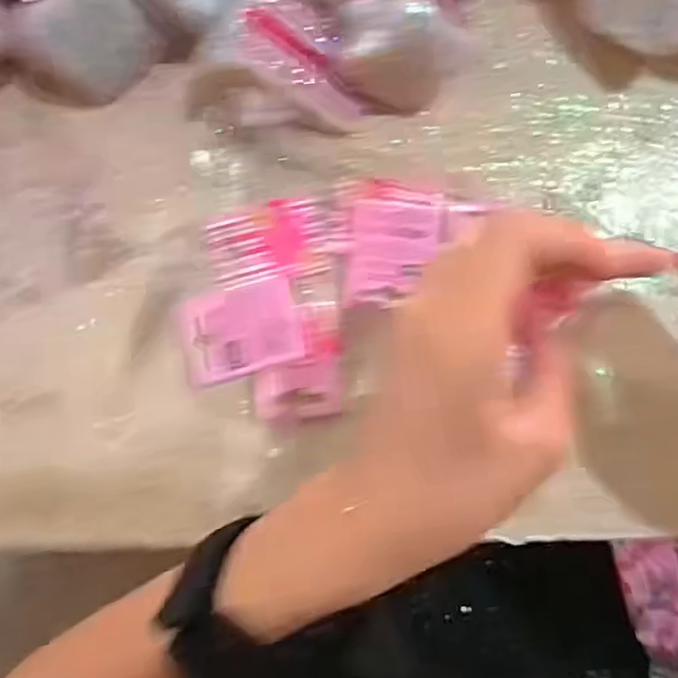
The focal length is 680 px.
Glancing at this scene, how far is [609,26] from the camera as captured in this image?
1.125 feet

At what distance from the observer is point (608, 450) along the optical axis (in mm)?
354

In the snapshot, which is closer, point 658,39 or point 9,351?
point 658,39

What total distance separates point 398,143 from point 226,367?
15.4 centimetres

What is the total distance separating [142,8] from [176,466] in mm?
240

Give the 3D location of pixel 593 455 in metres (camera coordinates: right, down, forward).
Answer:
(0.132, 0.059, 0.357)

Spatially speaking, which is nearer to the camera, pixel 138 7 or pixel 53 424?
pixel 138 7

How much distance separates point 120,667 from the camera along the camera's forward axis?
1.045 feet

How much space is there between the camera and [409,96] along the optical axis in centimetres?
36.7

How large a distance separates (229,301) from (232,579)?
0.150 meters

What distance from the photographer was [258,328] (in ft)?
1.200

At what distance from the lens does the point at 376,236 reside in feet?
1.177

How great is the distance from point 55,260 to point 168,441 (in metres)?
0.116

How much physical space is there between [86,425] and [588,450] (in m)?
0.264

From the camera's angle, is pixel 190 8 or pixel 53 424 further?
pixel 53 424

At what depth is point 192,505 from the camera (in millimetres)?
376

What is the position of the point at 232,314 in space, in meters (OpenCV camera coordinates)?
(-0.055, -0.014, 0.366)

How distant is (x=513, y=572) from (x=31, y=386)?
322 mm

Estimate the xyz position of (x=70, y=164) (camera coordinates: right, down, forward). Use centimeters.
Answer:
(-14.9, -9.8, 38.3)

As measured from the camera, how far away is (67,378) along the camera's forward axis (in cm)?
38.1

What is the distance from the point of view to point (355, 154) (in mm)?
372
